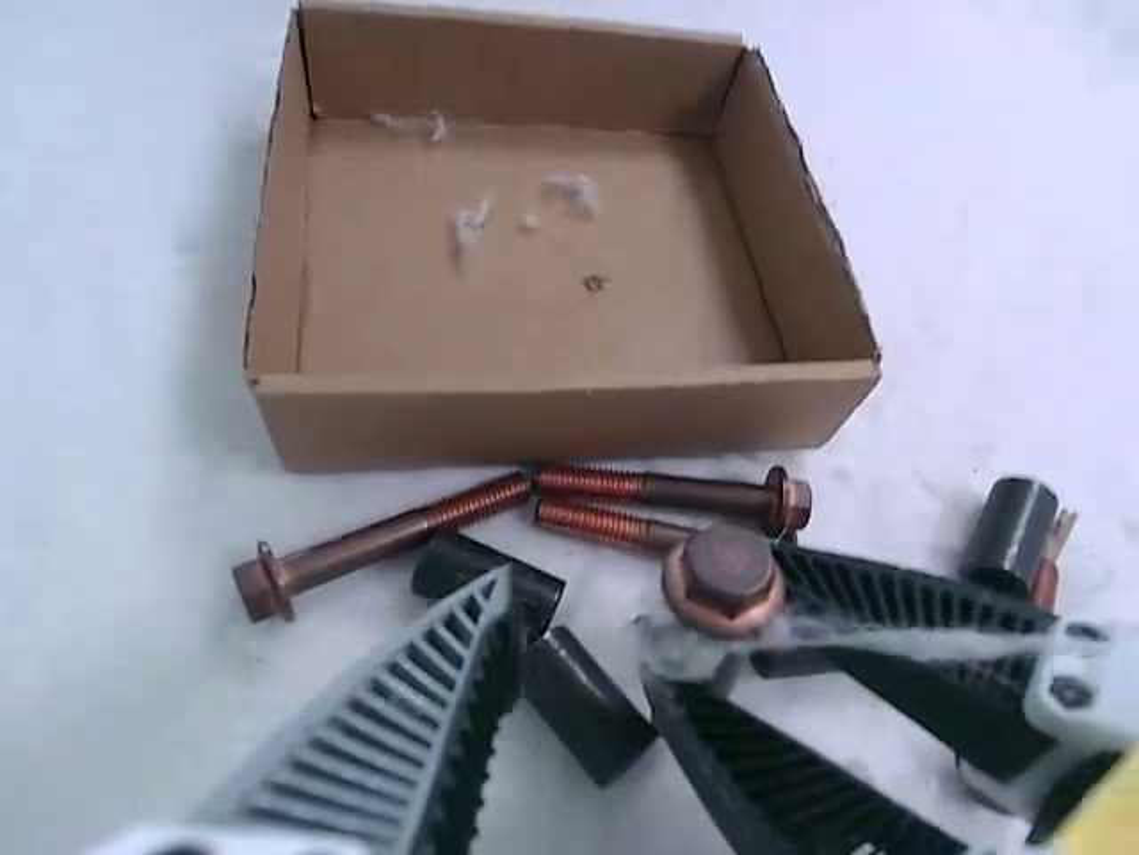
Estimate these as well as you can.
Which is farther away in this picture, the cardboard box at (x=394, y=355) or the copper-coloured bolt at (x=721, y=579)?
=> The cardboard box.
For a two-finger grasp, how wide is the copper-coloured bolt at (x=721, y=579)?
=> 2.0 cm.
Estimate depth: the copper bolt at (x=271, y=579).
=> 18.7 cm.
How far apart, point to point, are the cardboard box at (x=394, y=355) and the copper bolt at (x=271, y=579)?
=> 7.8 cm.
